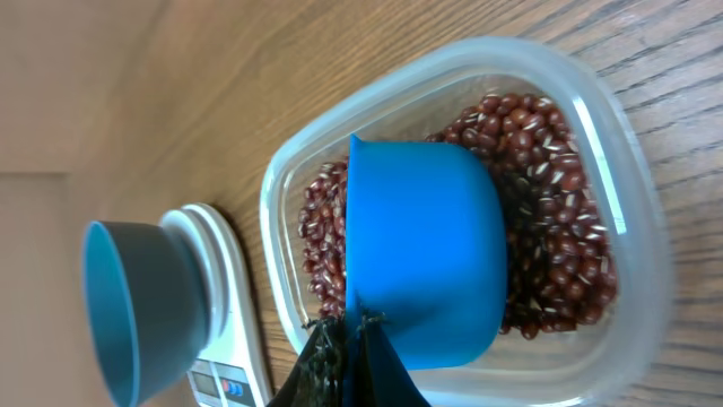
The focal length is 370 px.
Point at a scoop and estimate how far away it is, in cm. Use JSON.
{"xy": [425, 227], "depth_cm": 10.3}
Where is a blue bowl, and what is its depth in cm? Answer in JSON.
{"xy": [144, 293], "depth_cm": 27.5}
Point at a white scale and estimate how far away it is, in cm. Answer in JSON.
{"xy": [227, 374], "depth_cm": 35.1}
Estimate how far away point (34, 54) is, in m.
0.49
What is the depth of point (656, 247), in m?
0.09
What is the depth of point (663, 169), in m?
0.14
